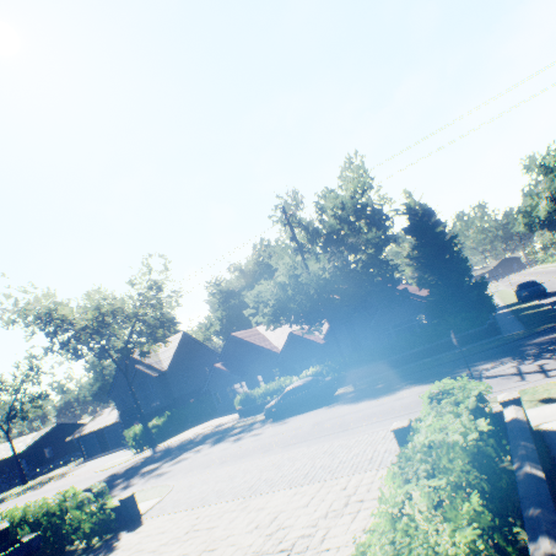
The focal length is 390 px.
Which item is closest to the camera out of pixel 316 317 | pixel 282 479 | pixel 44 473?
pixel 282 479

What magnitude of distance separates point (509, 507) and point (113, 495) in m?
20.7

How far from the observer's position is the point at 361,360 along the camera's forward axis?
26182 millimetres

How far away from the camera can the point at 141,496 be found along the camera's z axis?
16.5 meters

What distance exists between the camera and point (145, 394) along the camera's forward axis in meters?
46.9

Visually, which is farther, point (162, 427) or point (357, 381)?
point (162, 427)

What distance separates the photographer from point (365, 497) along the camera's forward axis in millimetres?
8184

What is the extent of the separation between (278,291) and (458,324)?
11912mm

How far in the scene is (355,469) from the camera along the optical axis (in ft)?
33.0

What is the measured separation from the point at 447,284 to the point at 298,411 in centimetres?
1257

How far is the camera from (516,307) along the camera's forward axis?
3198cm

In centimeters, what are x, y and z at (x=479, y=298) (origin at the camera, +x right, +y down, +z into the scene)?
(1339, 155, 2553)

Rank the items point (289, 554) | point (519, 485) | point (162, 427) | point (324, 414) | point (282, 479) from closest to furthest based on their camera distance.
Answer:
point (519, 485), point (289, 554), point (282, 479), point (324, 414), point (162, 427)

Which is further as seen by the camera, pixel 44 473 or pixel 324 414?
pixel 44 473

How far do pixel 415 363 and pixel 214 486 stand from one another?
1465 centimetres

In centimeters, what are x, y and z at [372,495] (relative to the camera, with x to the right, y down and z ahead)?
(211, 487, 816)

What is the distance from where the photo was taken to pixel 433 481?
4116mm

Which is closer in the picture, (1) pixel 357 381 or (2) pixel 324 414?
(2) pixel 324 414

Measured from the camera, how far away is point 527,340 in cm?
1783

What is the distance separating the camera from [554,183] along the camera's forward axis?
7781cm

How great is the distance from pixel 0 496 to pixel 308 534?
5889cm

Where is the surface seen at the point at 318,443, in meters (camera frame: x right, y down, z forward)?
(1.54, 6.30, 14.09)

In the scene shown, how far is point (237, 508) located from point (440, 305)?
68.6 feet
